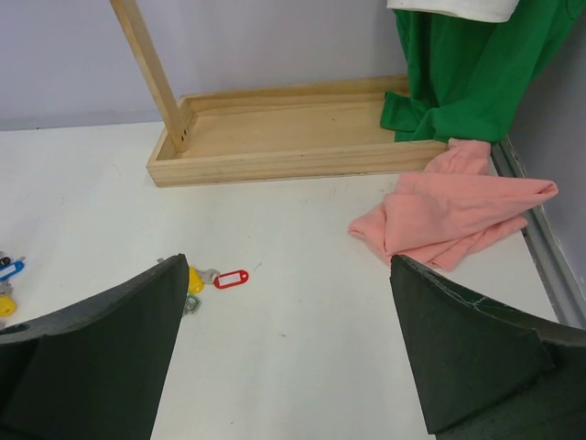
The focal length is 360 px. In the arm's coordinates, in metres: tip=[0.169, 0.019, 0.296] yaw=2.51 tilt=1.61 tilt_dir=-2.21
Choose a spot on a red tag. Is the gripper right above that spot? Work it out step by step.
Red tag: at (239, 277)
Where the gripper would land: (330, 423)
Offset right in the image ≈ -0.111 m
Offset up in the image ≈ 0.186 m
Image right, in the arm's axes = (cos(yaw), sin(yaw)) = (cos(2.51), sin(2.51)) = (-0.807, 0.590)
Image up, in the arm's axes = (-sin(yaw), cos(yaw)) = (-0.590, -0.807)
Move = offset right · image right + offset up · image up = -0.111 · (-0.807, 0.590) + 0.186 · (-0.590, -0.807) = (-0.020, -0.216) m
Goal = tip + move = (0.169, 0.019) + (-0.020, -0.216) = (0.149, -0.197) m
Distance to move = √((-0.020)² + (-0.216)²) = 0.217 m
Lined up (within 0.02 m)? 0.217 ≥ 0.02, so no
